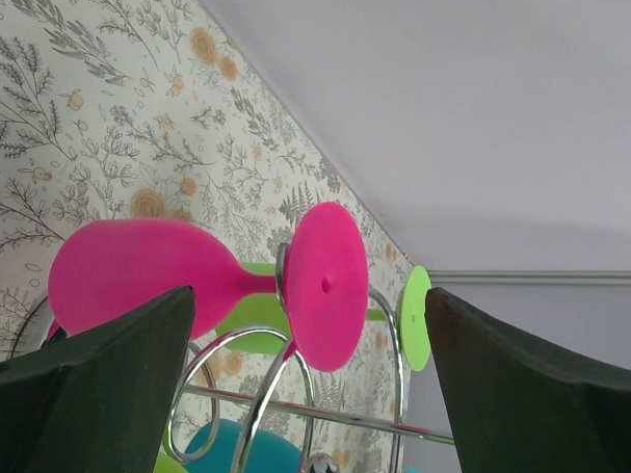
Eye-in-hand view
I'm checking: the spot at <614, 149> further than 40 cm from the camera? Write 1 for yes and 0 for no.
1

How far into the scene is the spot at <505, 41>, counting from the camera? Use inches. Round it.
17 in

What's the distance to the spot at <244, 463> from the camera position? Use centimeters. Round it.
16 cm

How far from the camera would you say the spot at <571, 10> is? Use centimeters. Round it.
40 cm

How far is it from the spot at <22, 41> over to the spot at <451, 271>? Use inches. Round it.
42 in

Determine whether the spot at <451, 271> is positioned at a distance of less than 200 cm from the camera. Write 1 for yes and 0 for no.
1

